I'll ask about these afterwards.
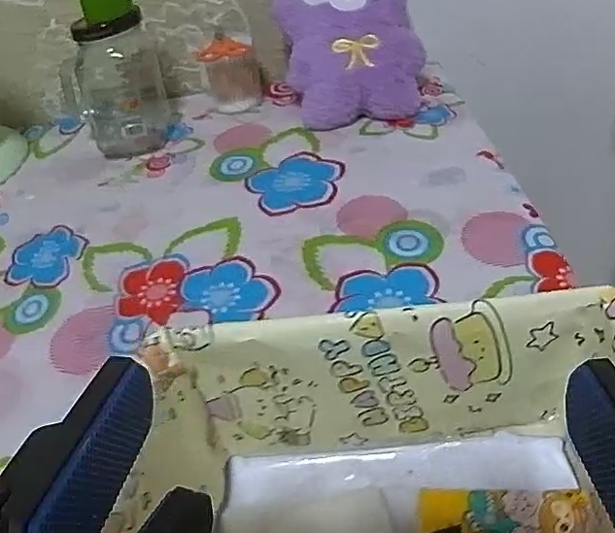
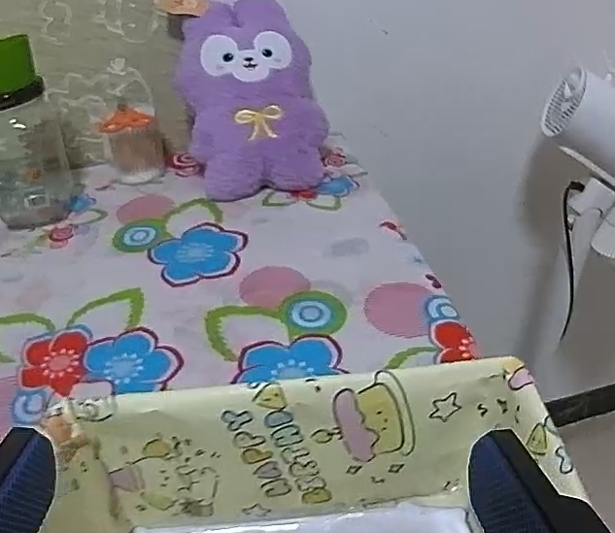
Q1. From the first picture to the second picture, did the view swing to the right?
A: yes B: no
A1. A

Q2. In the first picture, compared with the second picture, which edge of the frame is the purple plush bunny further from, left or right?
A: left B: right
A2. A

